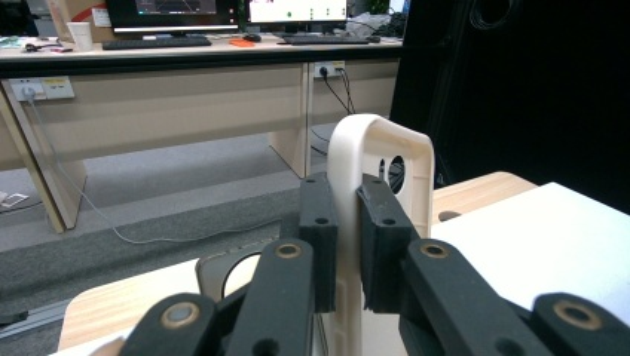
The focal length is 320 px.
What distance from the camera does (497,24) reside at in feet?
3.742

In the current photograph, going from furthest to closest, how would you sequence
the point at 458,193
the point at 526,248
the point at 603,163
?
the point at 603,163 → the point at 458,193 → the point at 526,248

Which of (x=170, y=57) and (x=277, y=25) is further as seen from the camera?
(x=277, y=25)

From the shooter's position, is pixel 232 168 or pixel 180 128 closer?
pixel 180 128

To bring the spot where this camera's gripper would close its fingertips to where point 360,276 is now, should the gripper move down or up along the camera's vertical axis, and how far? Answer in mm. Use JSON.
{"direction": "down", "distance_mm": 22}

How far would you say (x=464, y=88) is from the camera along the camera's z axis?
1.347m

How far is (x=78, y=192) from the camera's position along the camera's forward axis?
1708 mm

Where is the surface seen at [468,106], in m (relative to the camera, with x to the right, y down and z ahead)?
(0.645, -0.305, 1.347)

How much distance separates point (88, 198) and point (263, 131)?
40.50 inches

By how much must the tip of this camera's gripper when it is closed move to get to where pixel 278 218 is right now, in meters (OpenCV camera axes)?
(-0.190, 0.193, 1.491)

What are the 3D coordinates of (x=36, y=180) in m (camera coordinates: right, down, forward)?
(-1.170, 0.007, 1.343)

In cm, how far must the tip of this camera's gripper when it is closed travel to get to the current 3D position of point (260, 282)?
5.7

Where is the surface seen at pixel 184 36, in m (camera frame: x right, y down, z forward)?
(-0.673, -0.738, 1.660)

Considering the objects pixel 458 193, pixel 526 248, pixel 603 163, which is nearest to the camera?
pixel 526 248

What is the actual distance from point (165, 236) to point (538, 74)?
161.8 cm

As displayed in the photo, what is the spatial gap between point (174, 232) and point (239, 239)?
0.321 m

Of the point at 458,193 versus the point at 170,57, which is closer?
the point at 458,193

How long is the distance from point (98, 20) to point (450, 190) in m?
1.756

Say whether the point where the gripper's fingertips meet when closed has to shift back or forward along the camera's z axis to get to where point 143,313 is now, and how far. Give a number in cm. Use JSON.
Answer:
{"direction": "forward", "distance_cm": 26.0}

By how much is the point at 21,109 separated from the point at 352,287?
1.602m

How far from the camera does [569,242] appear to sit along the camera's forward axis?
0.464 m

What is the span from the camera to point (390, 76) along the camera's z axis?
70.41 inches

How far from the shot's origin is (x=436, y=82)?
4.618 feet

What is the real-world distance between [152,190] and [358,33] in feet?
4.856

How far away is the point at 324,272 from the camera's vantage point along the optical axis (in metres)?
0.081

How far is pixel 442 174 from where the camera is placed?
5.075ft

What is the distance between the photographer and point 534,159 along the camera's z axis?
115.0 cm
